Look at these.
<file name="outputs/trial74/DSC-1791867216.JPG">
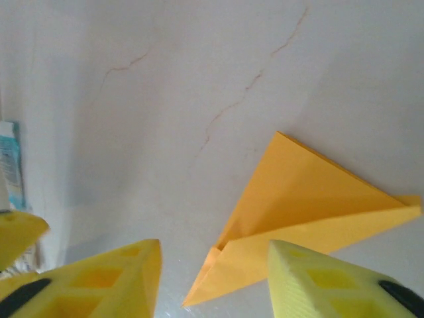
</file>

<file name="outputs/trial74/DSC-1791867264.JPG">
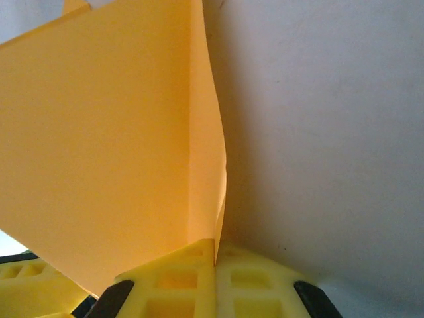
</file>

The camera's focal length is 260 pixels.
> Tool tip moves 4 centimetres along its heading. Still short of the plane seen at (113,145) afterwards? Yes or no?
no
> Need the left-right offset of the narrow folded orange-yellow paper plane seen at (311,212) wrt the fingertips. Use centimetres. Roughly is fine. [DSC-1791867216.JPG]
right 6 centimetres
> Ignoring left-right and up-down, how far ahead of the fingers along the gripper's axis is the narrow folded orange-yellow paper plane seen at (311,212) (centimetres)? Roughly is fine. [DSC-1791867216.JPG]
6 centimetres
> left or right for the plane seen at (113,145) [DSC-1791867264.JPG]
left
